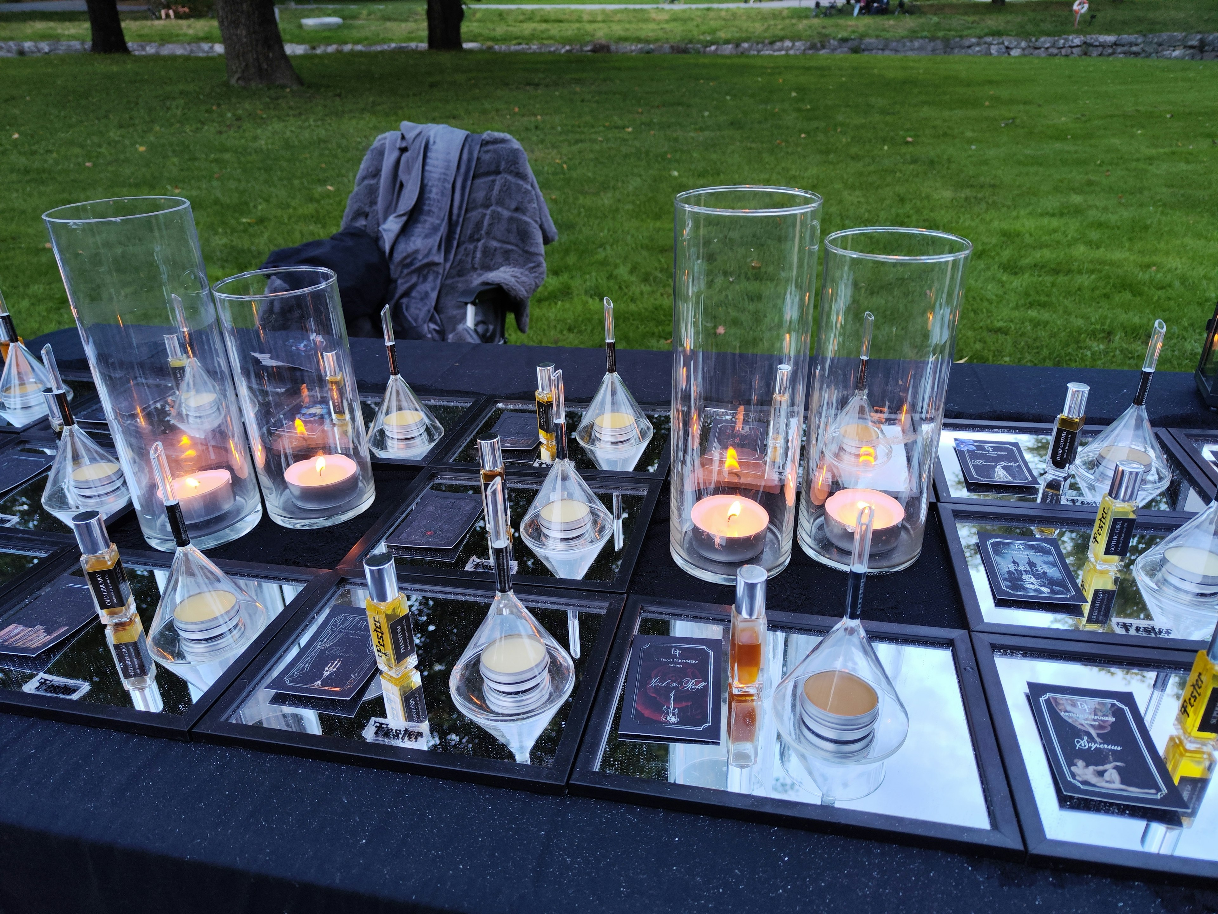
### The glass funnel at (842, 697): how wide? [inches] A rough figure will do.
3

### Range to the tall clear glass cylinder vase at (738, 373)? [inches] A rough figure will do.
27

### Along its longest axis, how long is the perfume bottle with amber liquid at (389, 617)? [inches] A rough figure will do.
3

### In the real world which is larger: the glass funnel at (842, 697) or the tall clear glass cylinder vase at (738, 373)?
tall clear glass cylinder vase

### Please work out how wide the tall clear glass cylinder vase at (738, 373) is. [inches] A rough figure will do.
3

